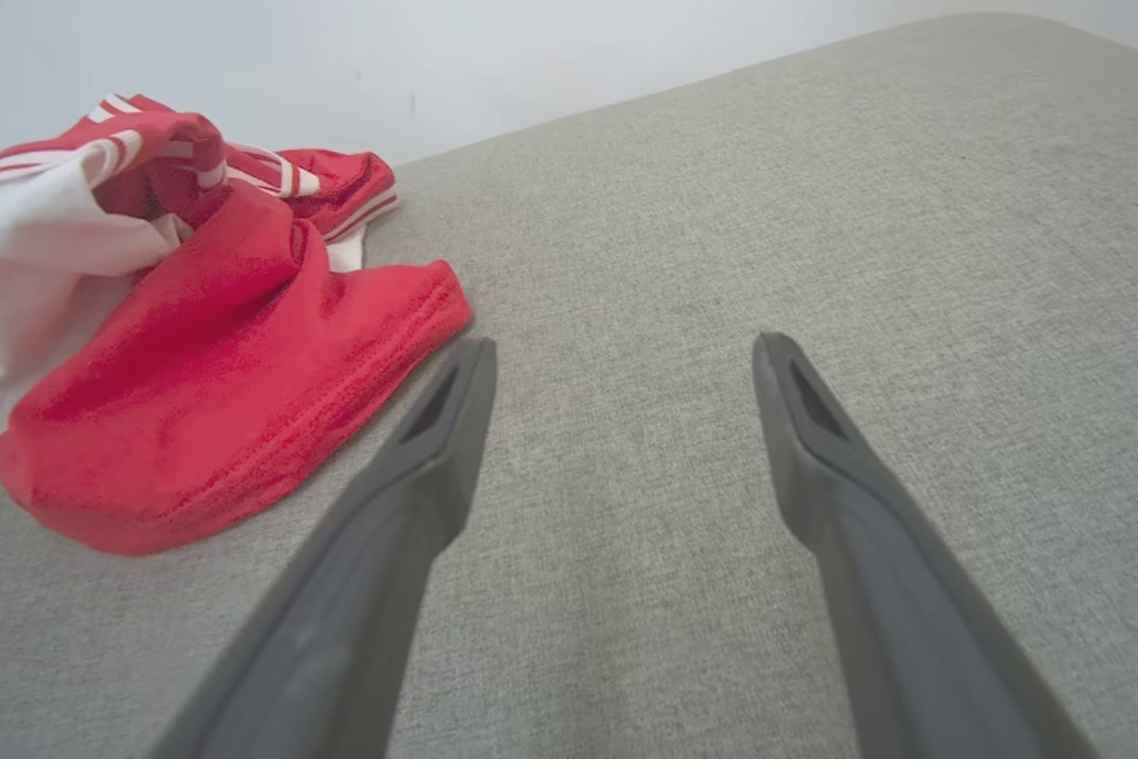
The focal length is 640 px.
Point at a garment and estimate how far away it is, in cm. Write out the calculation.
Location: (179, 339)
Endpoints: (23, 145), (321, 461)
Size in the image = √((321 − 23)² + (461 − 145)²) = 434 px
Physical size ≈ 14.5 cm
Depth = focal length × physical size / size in the image = 640 × 14.5 / 434 = 21.4 cm
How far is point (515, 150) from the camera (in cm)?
39.7
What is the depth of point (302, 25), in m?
0.545
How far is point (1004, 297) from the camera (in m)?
0.210
